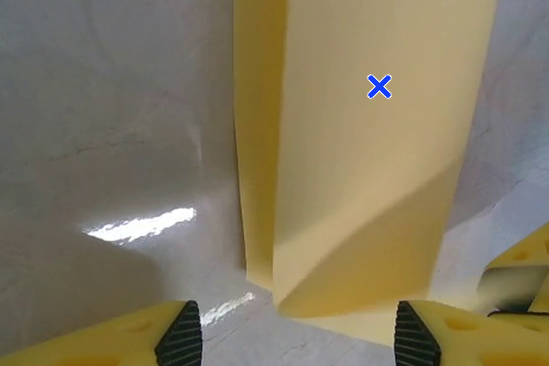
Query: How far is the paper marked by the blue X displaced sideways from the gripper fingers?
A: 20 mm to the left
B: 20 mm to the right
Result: B
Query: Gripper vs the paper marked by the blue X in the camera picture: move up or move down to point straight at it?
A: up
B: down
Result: A
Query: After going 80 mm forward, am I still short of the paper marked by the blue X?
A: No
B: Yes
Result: A
